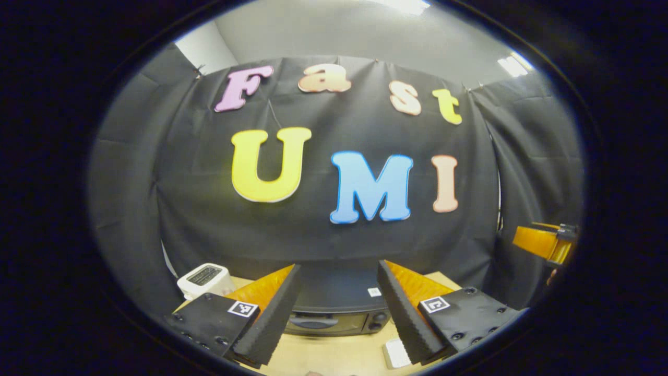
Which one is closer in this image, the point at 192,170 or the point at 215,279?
the point at 215,279

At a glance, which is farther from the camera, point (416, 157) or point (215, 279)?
point (416, 157)

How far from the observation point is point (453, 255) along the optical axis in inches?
23.03

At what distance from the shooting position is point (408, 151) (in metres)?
0.552

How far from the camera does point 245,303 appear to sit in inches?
2.56

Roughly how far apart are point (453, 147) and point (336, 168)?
0.509 m

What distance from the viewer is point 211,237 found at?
0.541 m

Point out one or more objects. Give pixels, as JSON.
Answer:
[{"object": "closed electric oven", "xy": [334, 318]}, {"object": "wooden table", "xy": [334, 354]}]

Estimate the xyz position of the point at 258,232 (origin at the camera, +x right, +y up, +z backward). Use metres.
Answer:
(-0.276, -0.168, -0.544)

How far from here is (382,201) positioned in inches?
22.35

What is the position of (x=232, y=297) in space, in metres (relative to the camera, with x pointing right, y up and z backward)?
(-0.067, -0.078, -0.072)

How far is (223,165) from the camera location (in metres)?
0.507

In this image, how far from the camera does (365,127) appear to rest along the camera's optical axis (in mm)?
533

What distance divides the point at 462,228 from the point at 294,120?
0.842 meters

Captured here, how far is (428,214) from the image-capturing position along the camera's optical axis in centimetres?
57.8

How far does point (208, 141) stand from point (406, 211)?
830 mm

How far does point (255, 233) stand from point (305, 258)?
0.212m
